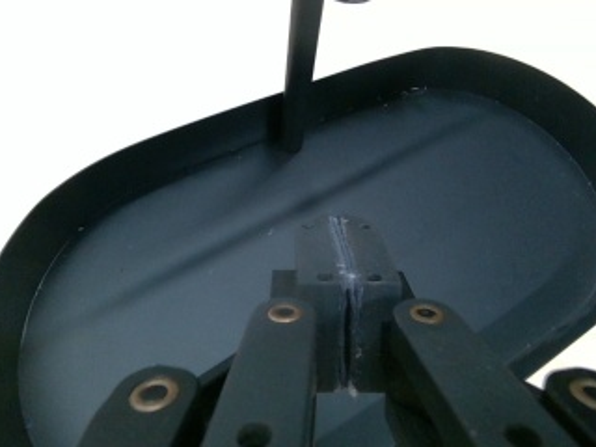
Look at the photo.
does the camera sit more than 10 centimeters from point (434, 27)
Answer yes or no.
yes
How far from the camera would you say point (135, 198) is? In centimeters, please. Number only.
18.6
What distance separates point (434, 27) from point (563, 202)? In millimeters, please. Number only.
150
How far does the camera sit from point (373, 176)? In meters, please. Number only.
0.209
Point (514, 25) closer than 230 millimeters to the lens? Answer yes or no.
no
